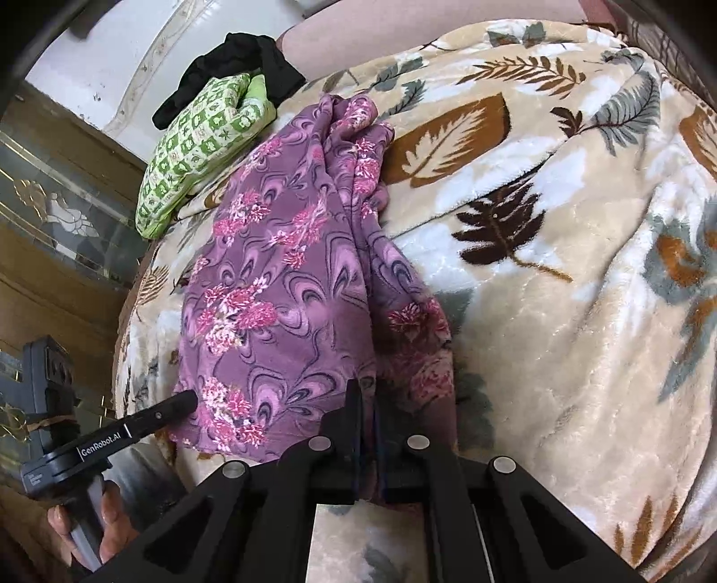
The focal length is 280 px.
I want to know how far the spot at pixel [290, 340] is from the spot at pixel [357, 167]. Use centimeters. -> 12.8
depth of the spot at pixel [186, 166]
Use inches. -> 18.0
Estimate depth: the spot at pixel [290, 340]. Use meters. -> 0.147
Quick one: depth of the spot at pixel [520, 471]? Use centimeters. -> 6.1
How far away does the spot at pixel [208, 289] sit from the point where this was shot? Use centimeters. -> 20.1
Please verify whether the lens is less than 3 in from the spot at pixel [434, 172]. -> No.
